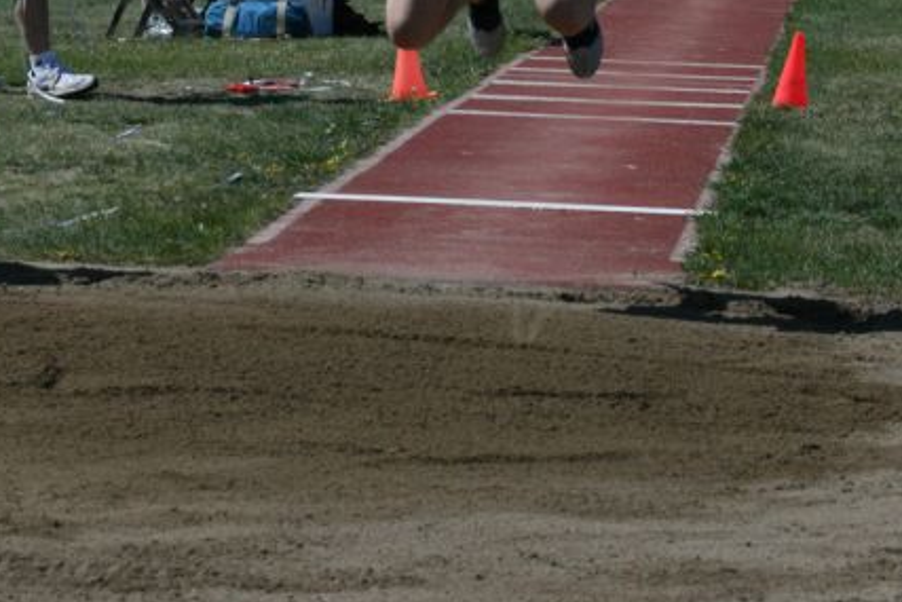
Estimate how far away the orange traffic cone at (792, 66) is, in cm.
1203.9
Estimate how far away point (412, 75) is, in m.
12.219
